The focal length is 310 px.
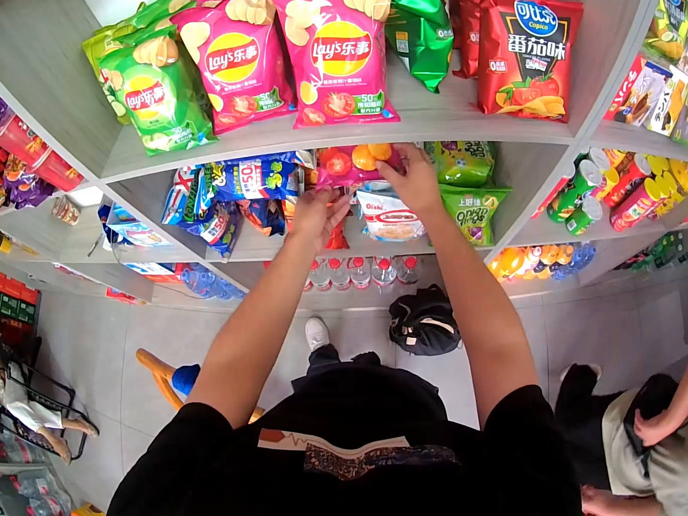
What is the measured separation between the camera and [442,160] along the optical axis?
0.626 meters

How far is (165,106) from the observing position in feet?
1.011

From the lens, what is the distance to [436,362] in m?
1.288

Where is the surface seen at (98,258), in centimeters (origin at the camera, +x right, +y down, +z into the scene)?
(-87.2, 2.1, 84.9)

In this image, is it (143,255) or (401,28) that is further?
(143,255)

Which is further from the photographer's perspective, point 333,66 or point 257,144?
point 257,144

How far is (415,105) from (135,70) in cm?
37.0

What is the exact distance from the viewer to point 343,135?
0.366 meters

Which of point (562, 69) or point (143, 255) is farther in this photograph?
point (143, 255)

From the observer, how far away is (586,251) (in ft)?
3.598

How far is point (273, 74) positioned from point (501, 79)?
285 millimetres

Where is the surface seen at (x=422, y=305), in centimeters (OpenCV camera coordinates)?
(28.8, 17.6, 110.3)

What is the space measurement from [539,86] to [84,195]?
1470 millimetres

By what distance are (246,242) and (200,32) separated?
0.590 metres

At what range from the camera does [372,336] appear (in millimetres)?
1415

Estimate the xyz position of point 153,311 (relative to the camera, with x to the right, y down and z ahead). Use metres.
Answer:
(-1.068, 0.324, 1.495)

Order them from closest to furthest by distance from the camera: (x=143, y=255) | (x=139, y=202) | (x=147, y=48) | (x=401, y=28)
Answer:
(x=147, y=48)
(x=401, y=28)
(x=139, y=202)
(x=143, y=255)

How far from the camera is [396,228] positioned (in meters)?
0.677

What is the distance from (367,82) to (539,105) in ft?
0.736

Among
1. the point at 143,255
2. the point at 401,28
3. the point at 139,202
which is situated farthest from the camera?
the point at 143,255

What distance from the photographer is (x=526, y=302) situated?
135.4cm

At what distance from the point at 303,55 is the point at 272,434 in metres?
0.387

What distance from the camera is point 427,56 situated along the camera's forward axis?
0.346m
